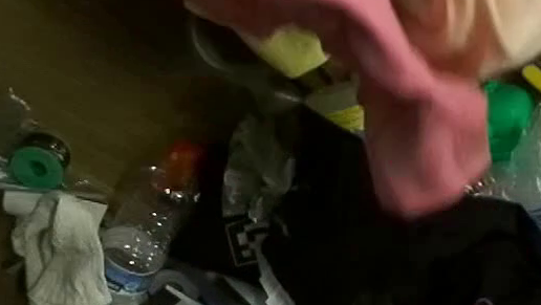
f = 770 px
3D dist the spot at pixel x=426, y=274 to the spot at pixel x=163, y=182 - 27.0 centimetres
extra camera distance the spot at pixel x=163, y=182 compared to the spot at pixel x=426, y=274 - 10.7 centimetres
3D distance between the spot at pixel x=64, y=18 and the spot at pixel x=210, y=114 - 15.0 centimetres
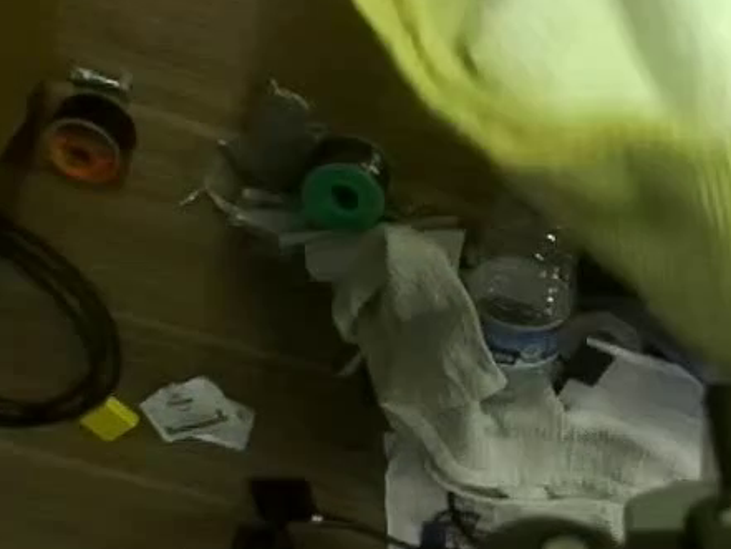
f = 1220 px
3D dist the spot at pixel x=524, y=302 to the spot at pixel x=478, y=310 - 3.0 centimetres
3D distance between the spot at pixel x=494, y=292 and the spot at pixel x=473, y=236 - 3.9 centimetres
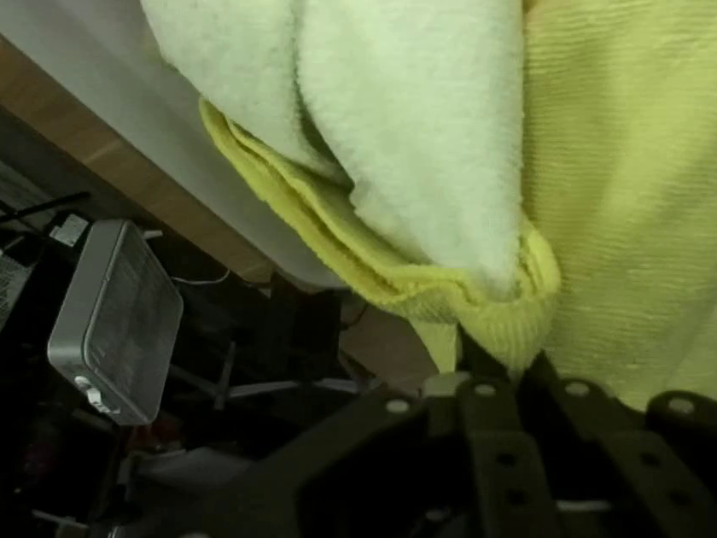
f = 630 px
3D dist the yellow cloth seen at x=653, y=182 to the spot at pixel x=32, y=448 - 273.5 centimetres
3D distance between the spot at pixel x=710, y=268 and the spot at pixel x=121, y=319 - 194.9 centimetres
